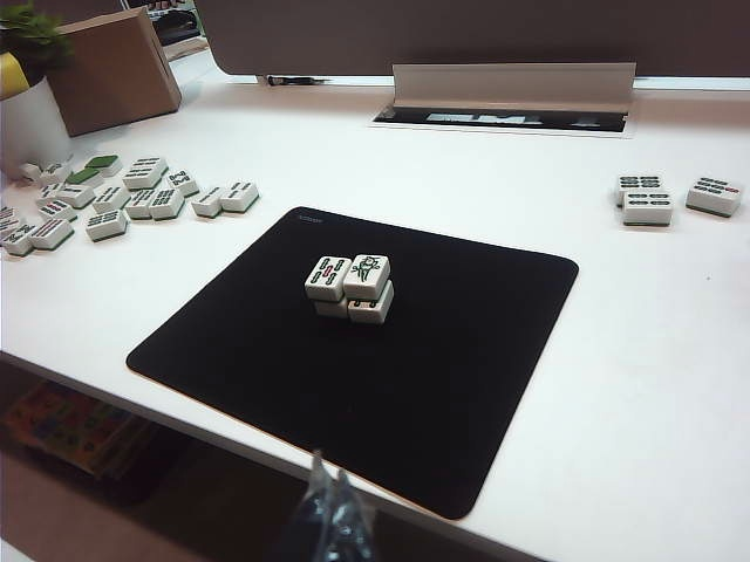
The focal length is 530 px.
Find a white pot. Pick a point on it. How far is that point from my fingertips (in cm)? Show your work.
Where the fingertips would meet: at (332, 486), depth ≈ 9.6 cm
White pot: at (35, 135), depth ≈ 87.8 cm
Ahead = object depth − fingertip depth = 87.8 − 9.6 = 78.2 cm
Right of the fingertips ≈ -55.9 cm
Down from the fingertips ≈ -27.4 cm
Distance = √(ahead² + right² + down²) = √(78.2² + (-55.9)² + (-27.4)²) = 100.0 cm
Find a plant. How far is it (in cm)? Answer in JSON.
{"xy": [29, 35], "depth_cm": 84.1}
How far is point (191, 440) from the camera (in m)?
1.34
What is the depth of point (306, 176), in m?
0.76
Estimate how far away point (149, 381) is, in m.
0.50
